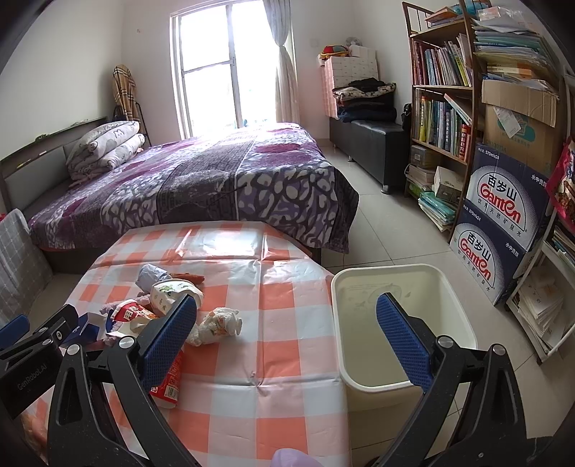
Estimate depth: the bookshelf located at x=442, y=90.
~64.8 cm

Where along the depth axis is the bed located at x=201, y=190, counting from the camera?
~58.9 cm

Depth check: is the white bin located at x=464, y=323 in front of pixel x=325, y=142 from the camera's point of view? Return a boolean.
true

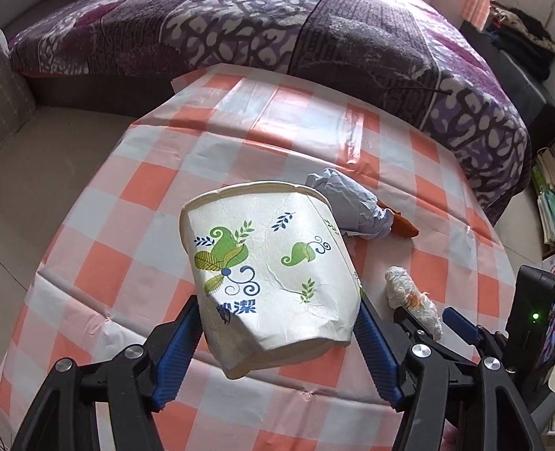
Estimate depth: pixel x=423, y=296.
~22.0 cm

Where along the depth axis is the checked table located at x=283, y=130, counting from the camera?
~32.0 cm

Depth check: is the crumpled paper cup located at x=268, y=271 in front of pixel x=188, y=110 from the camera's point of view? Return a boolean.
true

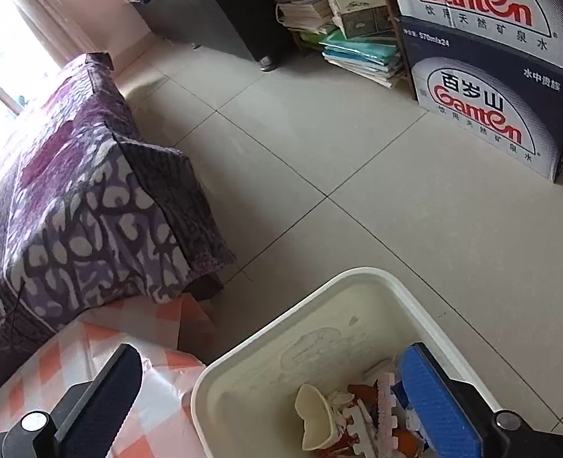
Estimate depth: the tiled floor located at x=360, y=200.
~68.1 cm

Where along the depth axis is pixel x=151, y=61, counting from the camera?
~183.4 cm

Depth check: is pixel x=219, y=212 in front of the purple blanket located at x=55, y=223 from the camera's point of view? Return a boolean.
false

